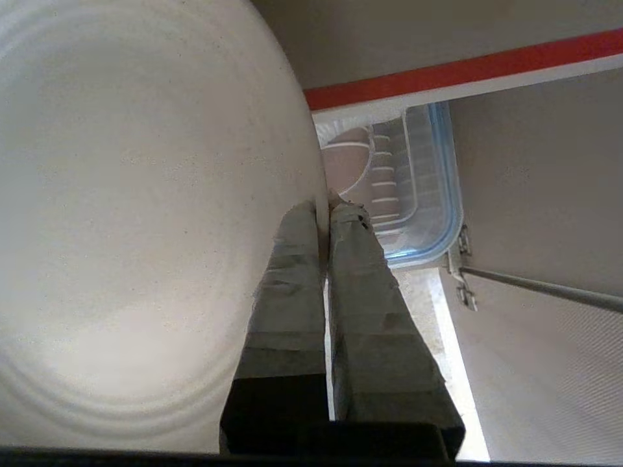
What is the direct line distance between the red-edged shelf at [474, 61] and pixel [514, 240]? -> 19.5 centimeters
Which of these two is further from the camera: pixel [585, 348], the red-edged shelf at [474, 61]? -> pixel [585, 348]
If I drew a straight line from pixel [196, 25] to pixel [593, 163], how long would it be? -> 19.9 centimeters
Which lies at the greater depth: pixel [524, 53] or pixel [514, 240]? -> pixel [514, 240]
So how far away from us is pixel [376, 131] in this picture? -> 40.5 centimeters
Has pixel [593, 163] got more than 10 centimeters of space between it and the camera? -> yes
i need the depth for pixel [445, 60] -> 17.1 centimeters
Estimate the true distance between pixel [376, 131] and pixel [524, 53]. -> 24.1 centimeters
